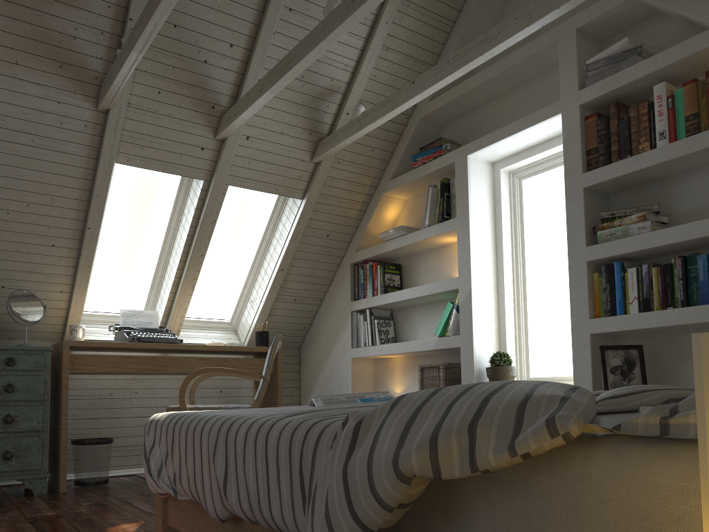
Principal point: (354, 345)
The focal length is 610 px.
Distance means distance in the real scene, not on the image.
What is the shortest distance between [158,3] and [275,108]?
3.90 ft

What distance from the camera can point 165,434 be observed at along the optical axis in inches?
59.8

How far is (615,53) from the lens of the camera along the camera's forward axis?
260 cm

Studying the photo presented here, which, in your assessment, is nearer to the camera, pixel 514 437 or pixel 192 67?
pixel 514 437

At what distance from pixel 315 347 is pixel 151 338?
135cm

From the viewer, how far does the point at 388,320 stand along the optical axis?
406 cm

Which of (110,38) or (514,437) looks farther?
(110,38)

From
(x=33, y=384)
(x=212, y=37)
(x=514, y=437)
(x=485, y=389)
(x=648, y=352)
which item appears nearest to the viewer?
(x=514, y=437)

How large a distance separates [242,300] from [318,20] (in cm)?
196

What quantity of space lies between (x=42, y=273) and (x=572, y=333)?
2817 mm

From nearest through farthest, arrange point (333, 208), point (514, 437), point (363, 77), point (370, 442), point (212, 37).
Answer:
1. point (514, 437)
2. point (370, 442)
3. point (212, 37)
4. point (363, 77)
5. point (333, 208)

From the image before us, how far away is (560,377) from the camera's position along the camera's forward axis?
3.14m

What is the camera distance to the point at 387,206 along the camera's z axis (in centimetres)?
401

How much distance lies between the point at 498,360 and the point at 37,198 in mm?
2501

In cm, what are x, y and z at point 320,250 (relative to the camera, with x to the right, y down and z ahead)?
(-23, -64, 413)

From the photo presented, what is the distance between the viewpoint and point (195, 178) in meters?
3.40

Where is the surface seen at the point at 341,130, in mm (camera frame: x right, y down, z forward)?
(-71, -1183, 3359)

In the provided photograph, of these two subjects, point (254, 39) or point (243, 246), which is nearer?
point (254, 39)

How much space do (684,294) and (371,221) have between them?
2136 mm

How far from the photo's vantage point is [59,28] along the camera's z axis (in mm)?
2649

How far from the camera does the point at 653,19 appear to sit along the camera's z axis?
2.68 metres

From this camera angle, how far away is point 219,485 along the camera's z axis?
1216mm

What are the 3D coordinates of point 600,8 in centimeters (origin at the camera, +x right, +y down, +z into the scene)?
(108, -147, 267)
